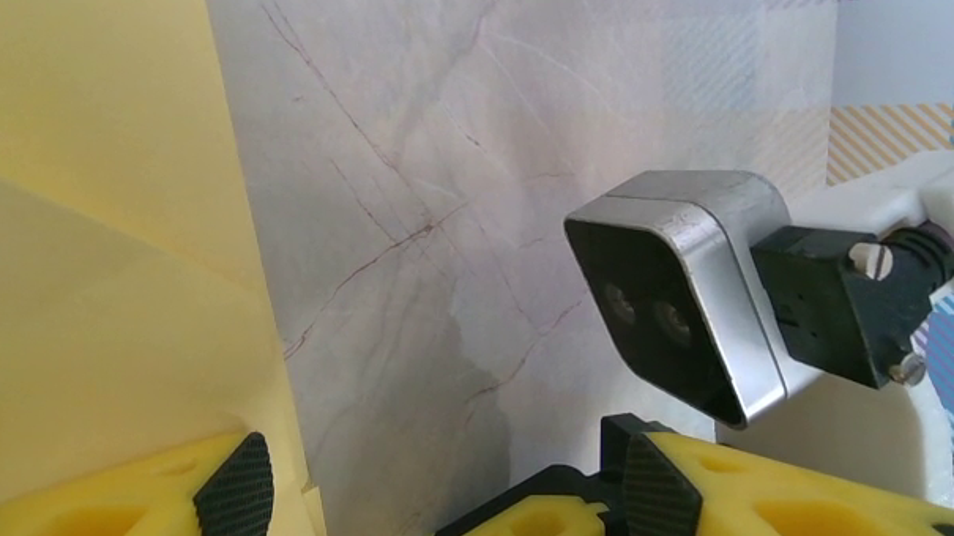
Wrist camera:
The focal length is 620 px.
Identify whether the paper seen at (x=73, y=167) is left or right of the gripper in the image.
Left.
